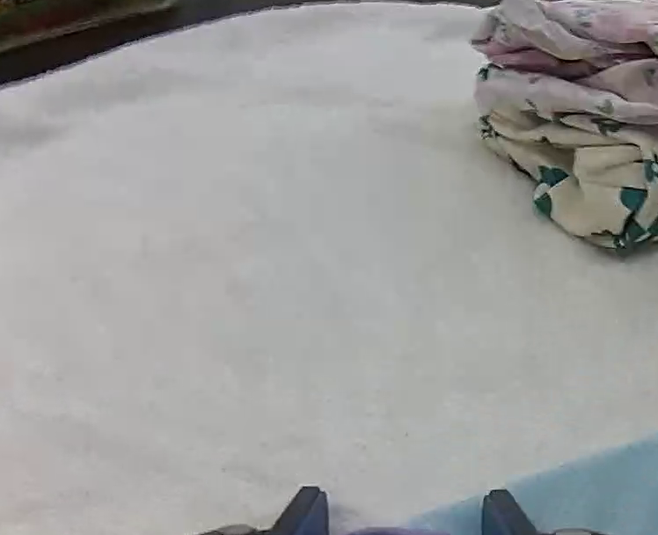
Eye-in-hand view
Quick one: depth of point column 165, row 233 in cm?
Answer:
25.4 centimetres.
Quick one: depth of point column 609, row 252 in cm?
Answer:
25.7 centimetres.
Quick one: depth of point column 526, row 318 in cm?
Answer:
22.4 centimetres.
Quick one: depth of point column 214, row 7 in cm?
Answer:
49.5 centimetres.
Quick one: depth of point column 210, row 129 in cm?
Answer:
32.0 centimetres.
